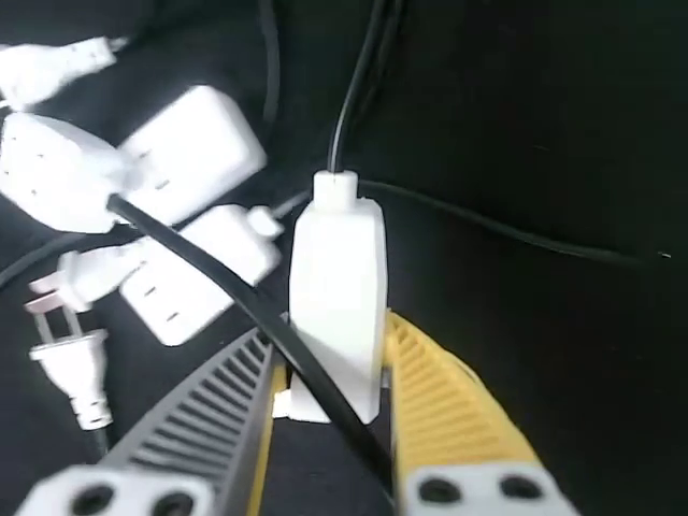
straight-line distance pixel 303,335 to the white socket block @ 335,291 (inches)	0.5
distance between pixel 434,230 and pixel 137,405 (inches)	5.4
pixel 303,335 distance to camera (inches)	4.9
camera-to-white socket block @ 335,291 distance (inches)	4.9
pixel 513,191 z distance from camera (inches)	6.8
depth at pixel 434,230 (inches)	7.0
